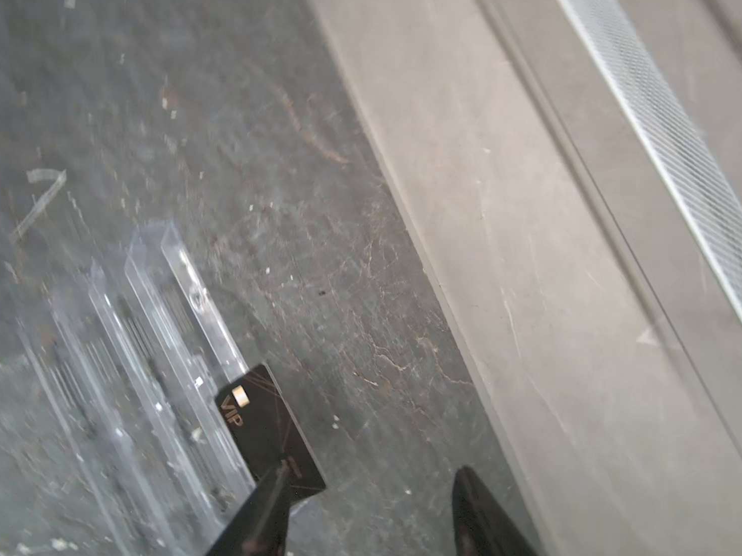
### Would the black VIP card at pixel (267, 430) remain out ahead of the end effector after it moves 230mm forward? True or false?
false

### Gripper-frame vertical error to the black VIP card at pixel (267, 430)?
89mm down

